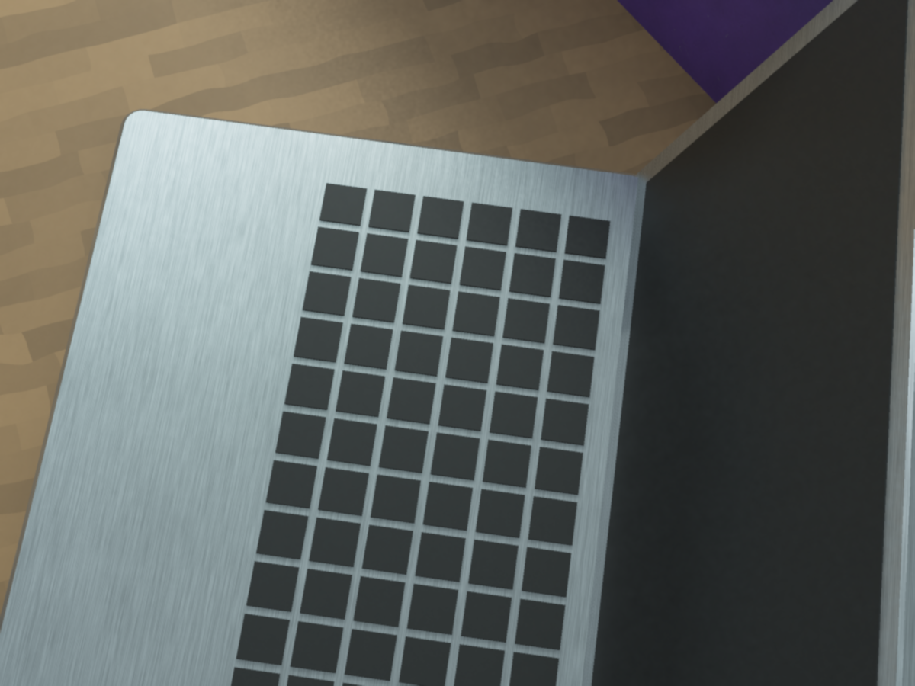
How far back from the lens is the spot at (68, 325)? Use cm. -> Approximately 64.4 cm.
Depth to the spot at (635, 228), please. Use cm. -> Approximately 64.8 cm.
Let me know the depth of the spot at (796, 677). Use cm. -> Approximately 45.2 cm.
